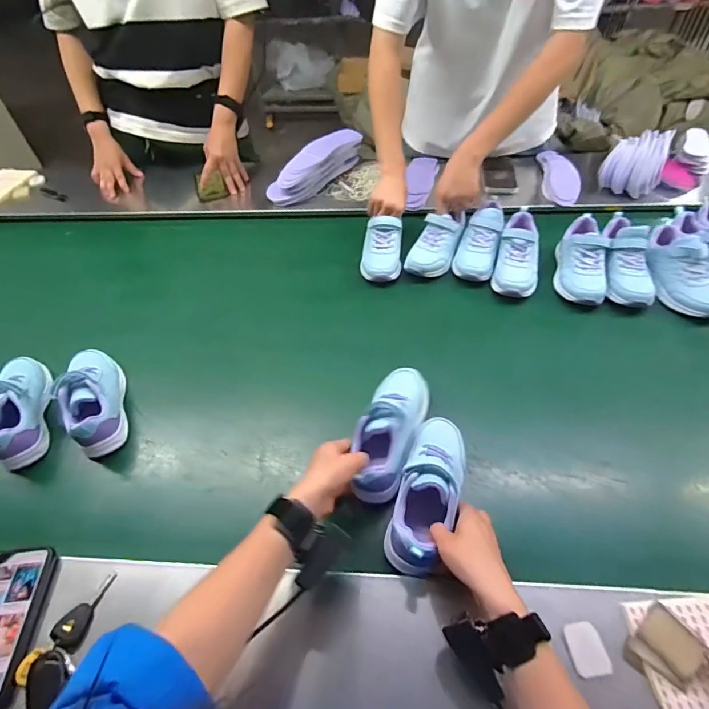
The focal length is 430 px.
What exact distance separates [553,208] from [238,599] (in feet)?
3.20

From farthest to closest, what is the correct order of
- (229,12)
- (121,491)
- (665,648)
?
(229,12) > (121,491) > (665,648)

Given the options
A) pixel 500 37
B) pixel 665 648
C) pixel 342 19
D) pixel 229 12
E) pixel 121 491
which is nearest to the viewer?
pixel 665 648

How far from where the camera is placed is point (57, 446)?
68.3 cm

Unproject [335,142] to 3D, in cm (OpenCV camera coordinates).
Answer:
(-4.4, -49.8, 100.5)

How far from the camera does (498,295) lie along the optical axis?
83.1 cm

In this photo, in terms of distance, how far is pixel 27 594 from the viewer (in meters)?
0.51

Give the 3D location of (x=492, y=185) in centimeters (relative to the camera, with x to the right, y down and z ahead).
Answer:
(32.9, -40.3, 102.0)

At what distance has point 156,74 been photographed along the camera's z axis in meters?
0.95

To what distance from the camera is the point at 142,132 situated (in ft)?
3.52

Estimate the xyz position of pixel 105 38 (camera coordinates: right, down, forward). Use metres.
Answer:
(-0.526, -0.669, 0.904)

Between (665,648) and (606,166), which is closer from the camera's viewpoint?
(665,648)

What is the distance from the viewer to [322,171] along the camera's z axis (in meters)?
1.01

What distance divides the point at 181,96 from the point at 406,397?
0.92 meters

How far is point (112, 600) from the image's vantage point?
50.6 cm

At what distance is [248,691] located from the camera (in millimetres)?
482

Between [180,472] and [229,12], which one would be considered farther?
[229,12]

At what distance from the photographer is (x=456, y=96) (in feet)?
3.15

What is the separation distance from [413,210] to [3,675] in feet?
3.17

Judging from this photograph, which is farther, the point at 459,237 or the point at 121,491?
the point at 459,237

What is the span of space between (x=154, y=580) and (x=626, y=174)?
3.765 ft

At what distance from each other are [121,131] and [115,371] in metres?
0.71

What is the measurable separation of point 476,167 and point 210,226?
564 mm
